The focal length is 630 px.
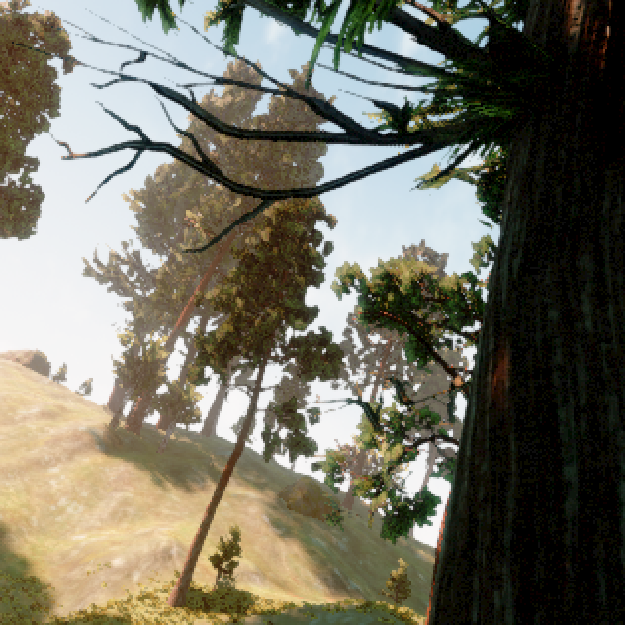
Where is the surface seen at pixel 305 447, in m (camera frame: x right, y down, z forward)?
(-0.56, 7.03, 33.35)

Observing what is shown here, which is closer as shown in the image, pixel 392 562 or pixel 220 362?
pixel 220 362

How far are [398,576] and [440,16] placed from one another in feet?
147

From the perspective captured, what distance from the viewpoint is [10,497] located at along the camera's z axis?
40296 millimetres

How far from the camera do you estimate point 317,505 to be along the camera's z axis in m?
57.4

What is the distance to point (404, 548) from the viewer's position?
63.6 m

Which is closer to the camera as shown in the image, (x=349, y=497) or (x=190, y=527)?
(x=190, y=527)

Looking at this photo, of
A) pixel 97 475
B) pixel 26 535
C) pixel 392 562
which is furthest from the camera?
pixel 392 562

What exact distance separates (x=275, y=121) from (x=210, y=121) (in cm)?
7167

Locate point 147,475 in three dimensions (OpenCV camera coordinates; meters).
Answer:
(-13.49, 13.09, 50.06)

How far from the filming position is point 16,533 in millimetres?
37006

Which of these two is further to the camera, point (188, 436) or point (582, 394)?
point (188, 436)

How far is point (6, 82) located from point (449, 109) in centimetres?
3944

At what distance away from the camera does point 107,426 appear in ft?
186

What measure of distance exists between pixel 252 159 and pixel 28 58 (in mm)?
33653

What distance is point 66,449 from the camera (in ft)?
163

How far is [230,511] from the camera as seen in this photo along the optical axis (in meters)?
50.6

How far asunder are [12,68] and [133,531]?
32.4 metres

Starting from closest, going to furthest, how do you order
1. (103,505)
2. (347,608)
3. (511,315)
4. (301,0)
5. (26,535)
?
1. (511,315)
2. (301,0)
3. (347,608)
4. (26,535)
5. (103,505)

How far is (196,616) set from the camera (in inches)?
1177

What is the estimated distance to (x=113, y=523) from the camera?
42.0 metres

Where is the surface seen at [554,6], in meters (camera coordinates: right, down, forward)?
(1.98, -2.55, 5.45)

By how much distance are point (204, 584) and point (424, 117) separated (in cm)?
3199
